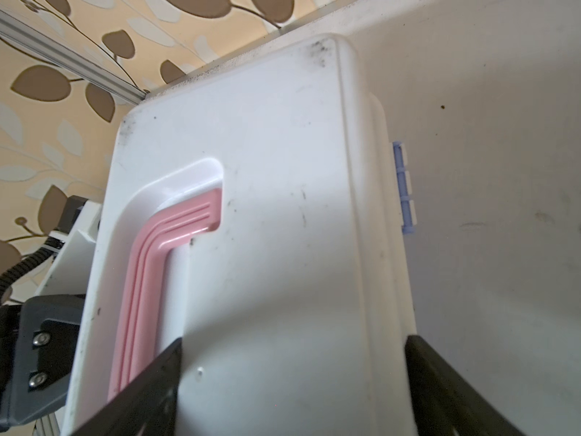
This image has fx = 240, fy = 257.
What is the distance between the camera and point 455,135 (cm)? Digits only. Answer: 17.6
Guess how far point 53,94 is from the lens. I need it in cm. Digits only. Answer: 57.5
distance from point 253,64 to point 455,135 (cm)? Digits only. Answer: 15.5
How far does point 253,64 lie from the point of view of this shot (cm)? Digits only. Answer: 10.5
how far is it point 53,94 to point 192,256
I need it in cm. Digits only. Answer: 75.9
